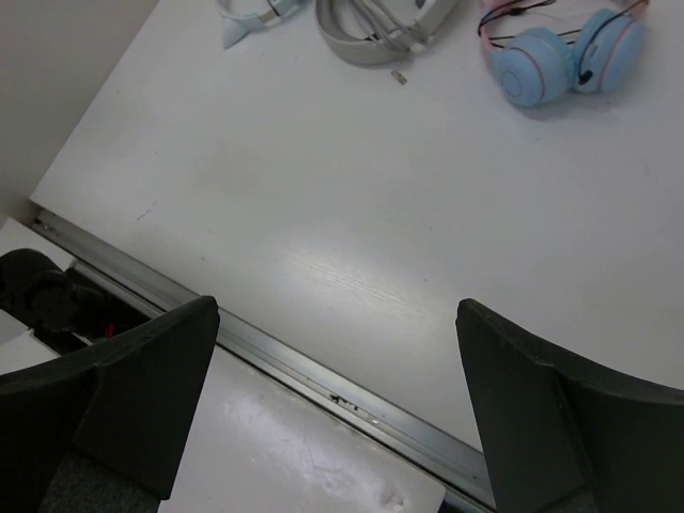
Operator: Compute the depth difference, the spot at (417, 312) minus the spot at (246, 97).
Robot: -7.1 inches
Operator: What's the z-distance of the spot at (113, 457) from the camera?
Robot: 3.4 inches
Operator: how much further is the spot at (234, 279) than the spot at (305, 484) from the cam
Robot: 4.5 inches
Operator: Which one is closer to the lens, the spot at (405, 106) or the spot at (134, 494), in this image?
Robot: the spot at (134, 494)
